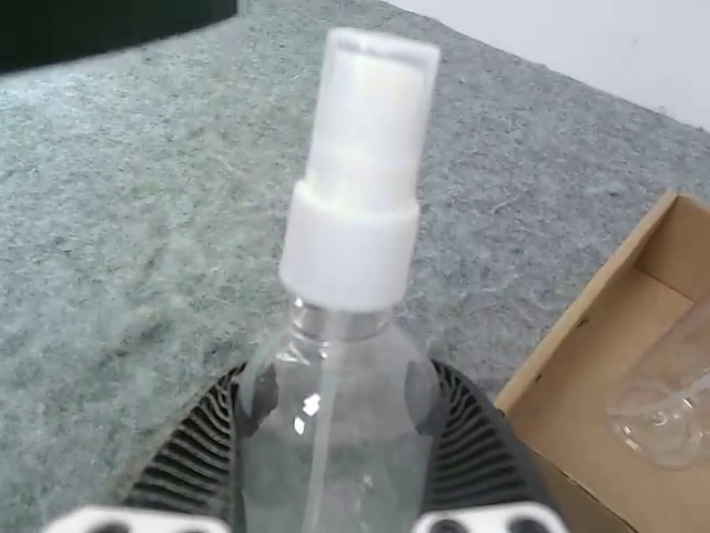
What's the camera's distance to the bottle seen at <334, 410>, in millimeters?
approx. 88 millimeters

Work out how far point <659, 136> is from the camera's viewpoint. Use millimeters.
approx. 367 millimeters

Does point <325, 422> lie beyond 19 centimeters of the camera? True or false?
false

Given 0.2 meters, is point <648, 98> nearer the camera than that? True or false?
false

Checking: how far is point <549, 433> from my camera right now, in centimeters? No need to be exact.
approx. 21 centimeters

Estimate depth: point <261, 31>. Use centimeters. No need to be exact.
approx. 42 centimeters

